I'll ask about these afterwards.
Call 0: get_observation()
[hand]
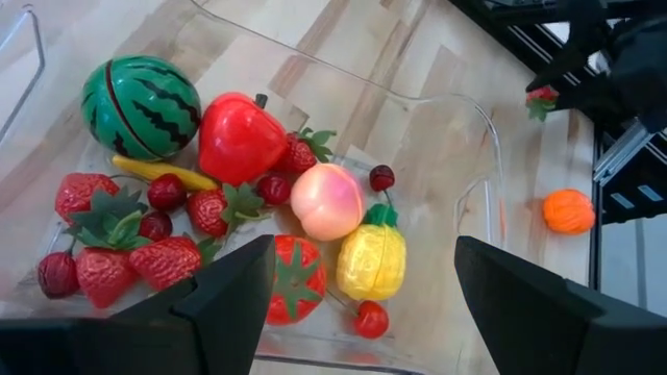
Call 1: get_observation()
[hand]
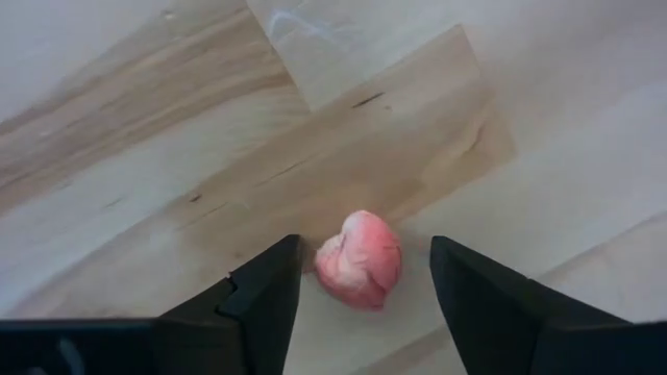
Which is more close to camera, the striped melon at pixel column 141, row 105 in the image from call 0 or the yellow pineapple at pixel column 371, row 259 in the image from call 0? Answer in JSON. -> {"answer": "striped melon"}
